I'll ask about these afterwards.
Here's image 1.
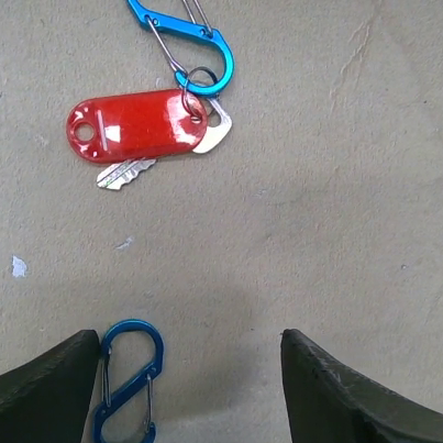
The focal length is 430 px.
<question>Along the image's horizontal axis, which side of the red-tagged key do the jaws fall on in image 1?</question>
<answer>right</answer>
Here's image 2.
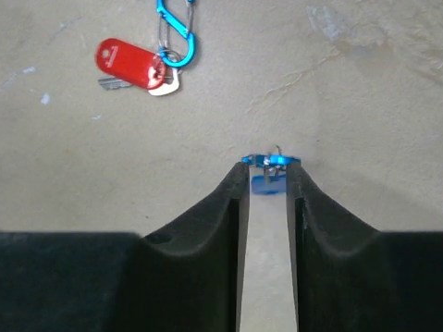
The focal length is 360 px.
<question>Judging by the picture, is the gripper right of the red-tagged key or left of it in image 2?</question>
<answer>right</answer>
